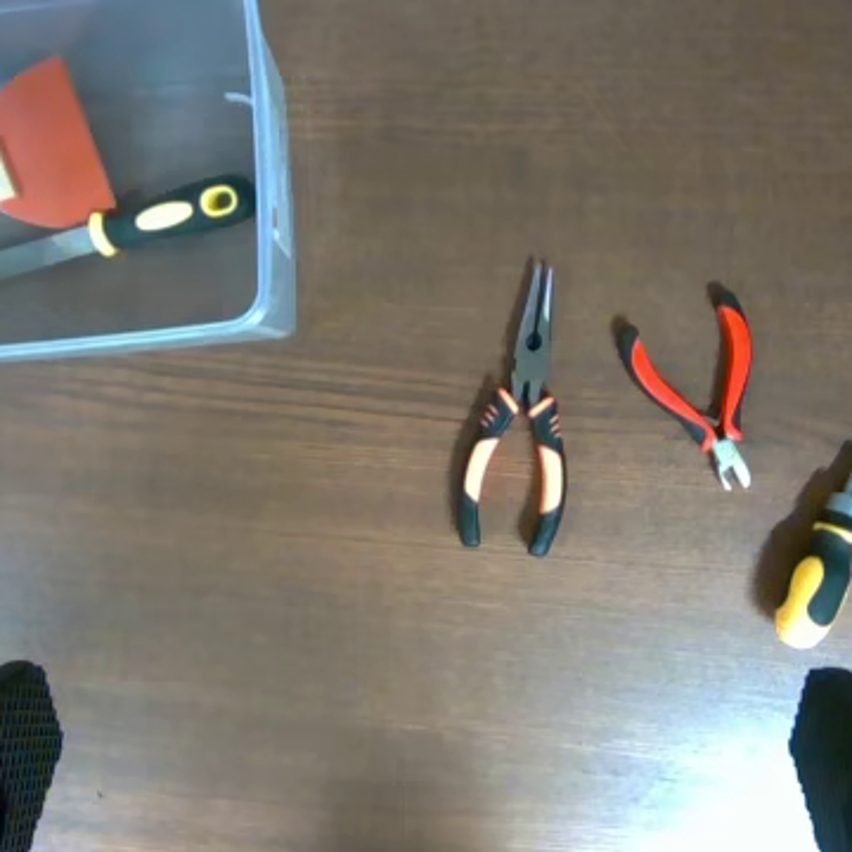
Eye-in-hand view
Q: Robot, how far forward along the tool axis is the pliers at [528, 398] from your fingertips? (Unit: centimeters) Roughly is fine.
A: 34
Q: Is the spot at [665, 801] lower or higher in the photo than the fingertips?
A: lower
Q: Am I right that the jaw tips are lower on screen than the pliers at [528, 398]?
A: yes
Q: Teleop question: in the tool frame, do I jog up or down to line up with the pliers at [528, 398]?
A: down
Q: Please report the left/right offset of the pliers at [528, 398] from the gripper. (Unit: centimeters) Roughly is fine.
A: right 6
